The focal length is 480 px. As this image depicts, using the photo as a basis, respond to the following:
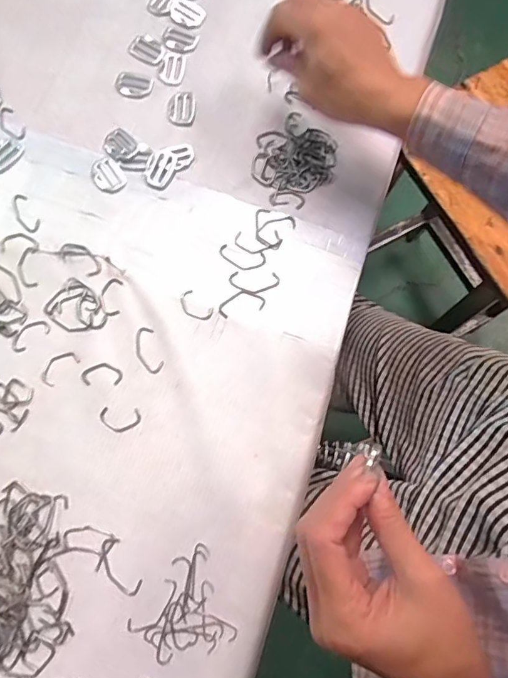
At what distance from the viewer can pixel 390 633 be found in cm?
22.1

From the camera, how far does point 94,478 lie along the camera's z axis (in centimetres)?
37.4

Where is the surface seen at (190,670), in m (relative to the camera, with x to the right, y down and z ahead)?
(-0.046, 0.240, 0.348)

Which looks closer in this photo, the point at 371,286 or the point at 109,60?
the point at 109,60

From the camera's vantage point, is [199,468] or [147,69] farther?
[147,69]

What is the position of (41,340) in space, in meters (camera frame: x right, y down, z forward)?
(-0.177, 0.001, 0.398)

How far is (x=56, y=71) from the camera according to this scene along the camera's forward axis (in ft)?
1.474

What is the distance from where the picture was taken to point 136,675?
347 mm

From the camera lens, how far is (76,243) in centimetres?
41.5

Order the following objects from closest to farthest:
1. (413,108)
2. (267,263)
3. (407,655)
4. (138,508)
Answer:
(407,655) < (413,108) < (138,508) < (267,263)

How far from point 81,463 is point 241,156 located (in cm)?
29.7

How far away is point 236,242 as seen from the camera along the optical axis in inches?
16.45

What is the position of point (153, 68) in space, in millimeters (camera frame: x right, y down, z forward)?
(-96, -259, 453)

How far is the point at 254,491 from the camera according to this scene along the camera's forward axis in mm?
375

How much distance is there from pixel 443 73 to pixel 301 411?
56.34 inches

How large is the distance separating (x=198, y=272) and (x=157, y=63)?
0.707ft

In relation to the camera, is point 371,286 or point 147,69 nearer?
point 147,69

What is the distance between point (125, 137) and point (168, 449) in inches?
11.13

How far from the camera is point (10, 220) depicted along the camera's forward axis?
0.420m

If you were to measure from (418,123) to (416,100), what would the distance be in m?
0.015

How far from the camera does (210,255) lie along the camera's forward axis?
41.5cm

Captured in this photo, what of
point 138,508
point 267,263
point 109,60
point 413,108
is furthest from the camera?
point 109,60

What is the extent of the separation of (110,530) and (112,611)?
0.056 meters
